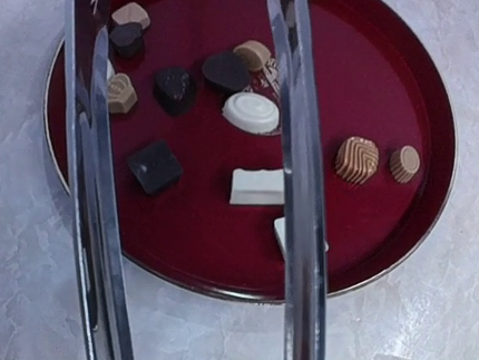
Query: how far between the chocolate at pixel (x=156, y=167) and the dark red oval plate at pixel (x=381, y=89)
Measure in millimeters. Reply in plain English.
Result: The direct distance between the chocolate at pixel (x=156, y=167) and the dark red oval plate at pixel (x=381, y=89) works out to 191 millimeters.
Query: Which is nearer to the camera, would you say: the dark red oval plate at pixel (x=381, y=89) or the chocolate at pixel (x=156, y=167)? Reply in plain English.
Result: Of the dark red oval plate at pixel (x=381, y=89) and the chocolate at pixel (x=156, y=167), the shallower in depth is the chocolate.
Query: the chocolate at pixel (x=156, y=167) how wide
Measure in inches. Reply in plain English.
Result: A grasp on the chocolate at pixel (x=156, y=167) requires a jaw opening of about 1.1 inches.
